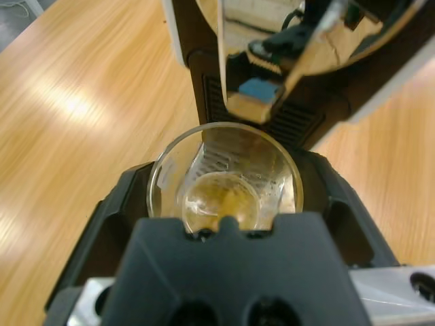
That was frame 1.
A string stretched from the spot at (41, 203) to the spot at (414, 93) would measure 45.5cm.
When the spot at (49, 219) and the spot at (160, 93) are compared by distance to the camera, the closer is the spot at (49, 219).
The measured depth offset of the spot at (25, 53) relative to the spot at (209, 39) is 17.0cm.
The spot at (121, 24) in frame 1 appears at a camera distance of 28.2cm.
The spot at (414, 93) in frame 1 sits 25.7cm from the camera.
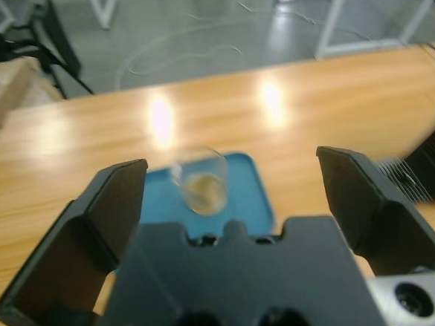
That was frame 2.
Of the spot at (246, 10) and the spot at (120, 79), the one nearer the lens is the spot at (120, 79).
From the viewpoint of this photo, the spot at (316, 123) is 43.1cm away.
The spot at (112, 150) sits 43.9cm from the camera.
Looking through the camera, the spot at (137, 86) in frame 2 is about 183.3cm away.
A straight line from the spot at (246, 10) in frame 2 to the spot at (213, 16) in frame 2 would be 35.9cm long.
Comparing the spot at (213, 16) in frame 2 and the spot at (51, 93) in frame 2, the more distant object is the spot at (213, 16) in frame 2.
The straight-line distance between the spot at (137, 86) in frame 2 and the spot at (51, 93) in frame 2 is 84.8cm.
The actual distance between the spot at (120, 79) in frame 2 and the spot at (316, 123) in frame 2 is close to 187.4cm.
